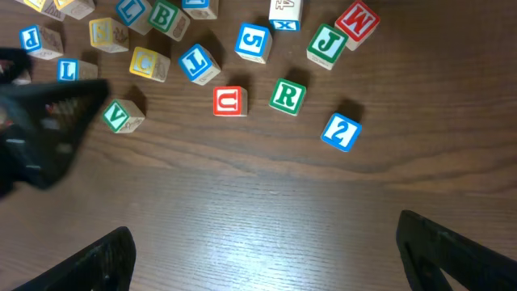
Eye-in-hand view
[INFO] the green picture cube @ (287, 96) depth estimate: 10.3 in.
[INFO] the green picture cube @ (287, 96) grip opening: 1.2 in.
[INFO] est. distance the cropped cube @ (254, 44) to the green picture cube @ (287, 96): 2.5 in.
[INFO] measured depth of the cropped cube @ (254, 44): 10.5 in.
